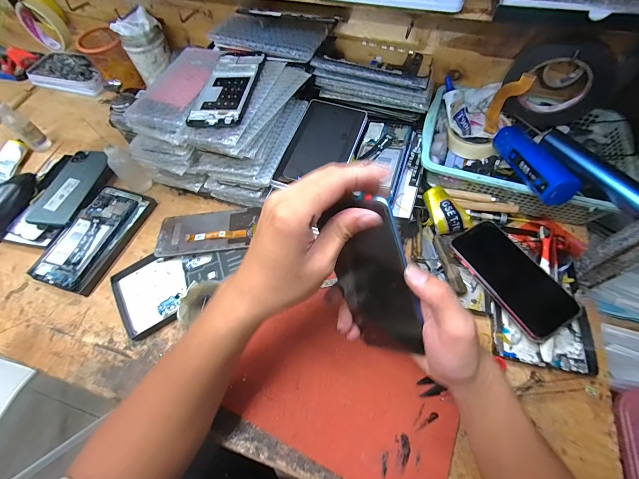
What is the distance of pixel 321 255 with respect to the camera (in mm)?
224

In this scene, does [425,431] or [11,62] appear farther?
[11,62]

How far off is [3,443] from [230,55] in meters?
1.291

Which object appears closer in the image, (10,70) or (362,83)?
(362,83)

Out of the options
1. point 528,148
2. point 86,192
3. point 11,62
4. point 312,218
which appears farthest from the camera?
point 11,62

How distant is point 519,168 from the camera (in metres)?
0.381

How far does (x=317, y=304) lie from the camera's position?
0.390 metres

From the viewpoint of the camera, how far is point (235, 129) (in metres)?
0.358

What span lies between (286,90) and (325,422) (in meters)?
0.410

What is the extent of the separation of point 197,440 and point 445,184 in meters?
0.433

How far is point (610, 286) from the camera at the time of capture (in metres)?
0.477

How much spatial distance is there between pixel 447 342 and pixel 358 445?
0.166 metres

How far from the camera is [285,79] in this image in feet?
1.357

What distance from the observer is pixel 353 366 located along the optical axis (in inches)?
13.58

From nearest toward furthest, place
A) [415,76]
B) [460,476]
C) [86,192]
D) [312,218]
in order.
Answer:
[312,218] < [460,476] < [415,76] < [86,192]

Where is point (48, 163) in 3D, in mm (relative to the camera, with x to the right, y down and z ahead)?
(-484, -135, 529)

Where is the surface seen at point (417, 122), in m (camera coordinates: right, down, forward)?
(0.155, -0.185, 0.468)

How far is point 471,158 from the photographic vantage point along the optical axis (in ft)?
1.520

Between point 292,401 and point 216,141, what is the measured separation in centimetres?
31.3

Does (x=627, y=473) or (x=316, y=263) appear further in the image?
(x=627, y=473)

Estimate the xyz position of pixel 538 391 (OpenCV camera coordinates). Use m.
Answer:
(0.240, 0.167, 0.324)

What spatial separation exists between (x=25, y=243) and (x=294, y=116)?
45.6 cm

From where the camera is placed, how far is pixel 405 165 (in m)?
0.431
